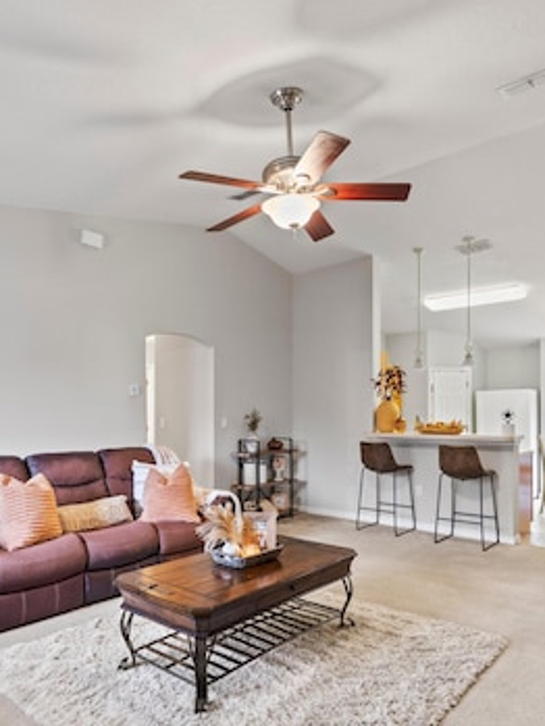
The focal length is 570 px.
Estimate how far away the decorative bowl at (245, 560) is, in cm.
293.4
